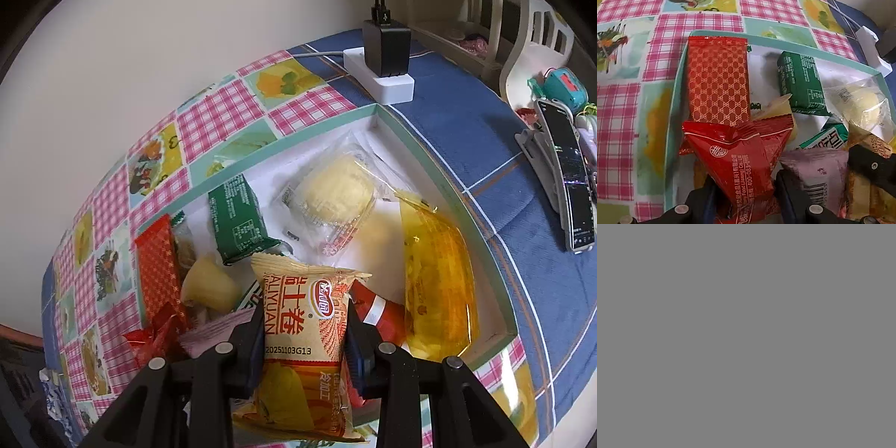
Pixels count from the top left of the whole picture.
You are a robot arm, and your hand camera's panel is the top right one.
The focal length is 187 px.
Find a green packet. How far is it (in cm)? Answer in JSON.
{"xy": [800, 82], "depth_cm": 18.5}
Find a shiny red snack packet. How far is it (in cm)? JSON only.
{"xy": [744, 164], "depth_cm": 10.1}
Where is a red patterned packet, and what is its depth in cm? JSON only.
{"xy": [718, 80], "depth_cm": 15.6}
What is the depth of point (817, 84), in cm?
19.0
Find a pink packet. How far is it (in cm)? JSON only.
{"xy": [819, 167], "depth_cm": 11.3}
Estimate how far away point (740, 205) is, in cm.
9.9
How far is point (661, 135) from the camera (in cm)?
16.2
